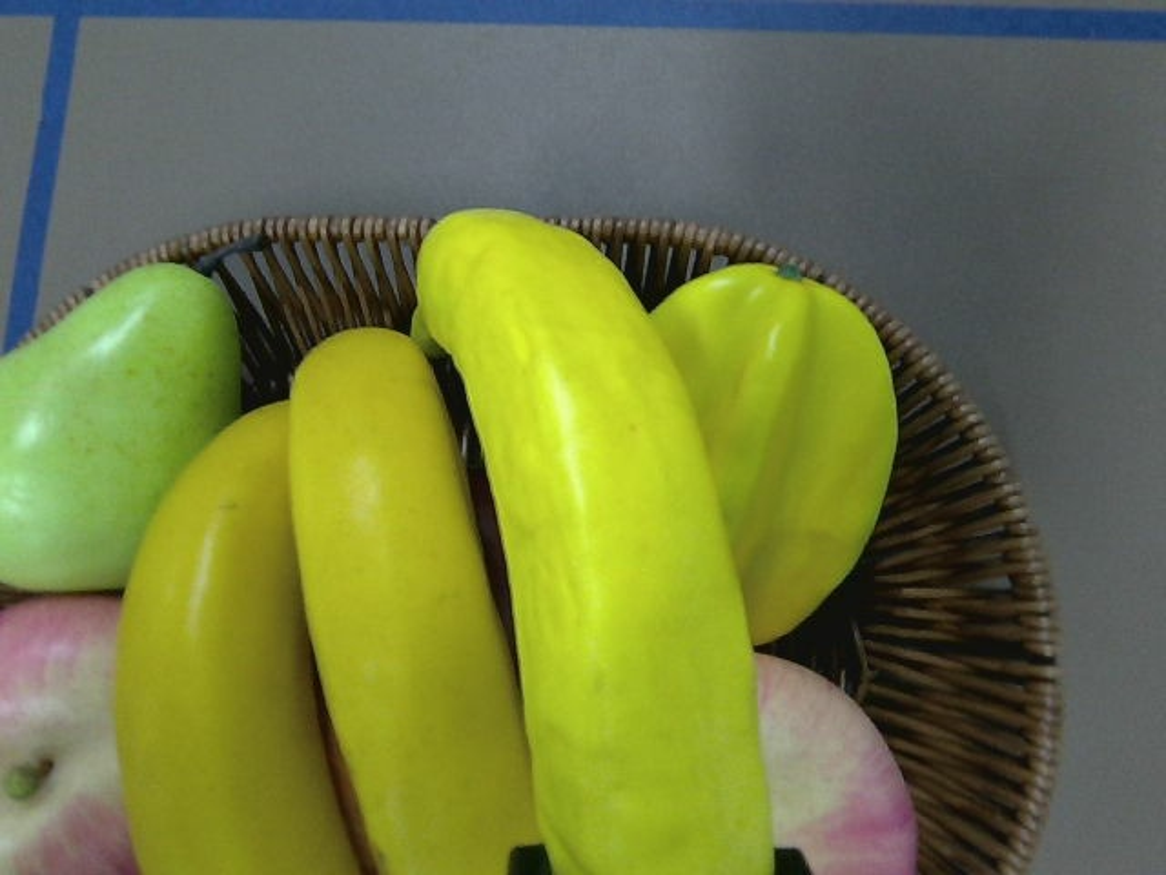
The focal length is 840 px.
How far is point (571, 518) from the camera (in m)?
0.108
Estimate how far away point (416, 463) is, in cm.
17.3
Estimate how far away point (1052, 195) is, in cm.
26.0
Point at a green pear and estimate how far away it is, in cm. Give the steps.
Pixel: (119, 392)
Edges: (120, 277), (120, 587)
Size in the image = 587 - 277 = 310 px
True size ~ 8.1 cm
Depth = focal length * true size / size in the image = 840 * 8.1 / 310 = 21.9 cm
